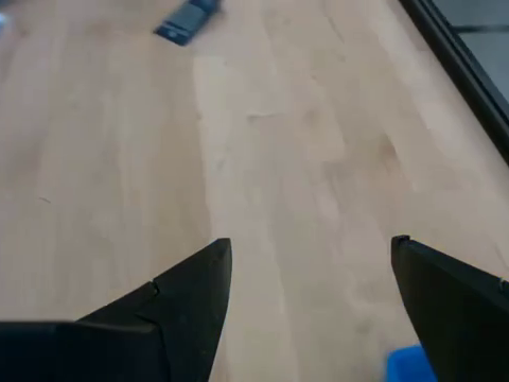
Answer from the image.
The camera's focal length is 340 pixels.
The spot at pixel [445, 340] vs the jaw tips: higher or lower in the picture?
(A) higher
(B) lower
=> (B)
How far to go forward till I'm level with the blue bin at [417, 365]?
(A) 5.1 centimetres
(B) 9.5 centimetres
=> (A)
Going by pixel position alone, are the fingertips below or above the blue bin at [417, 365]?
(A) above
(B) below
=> (A)
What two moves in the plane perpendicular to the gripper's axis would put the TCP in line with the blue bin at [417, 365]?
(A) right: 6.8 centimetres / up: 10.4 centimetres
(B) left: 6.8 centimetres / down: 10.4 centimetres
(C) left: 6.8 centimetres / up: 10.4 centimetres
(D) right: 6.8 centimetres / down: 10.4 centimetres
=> (D)
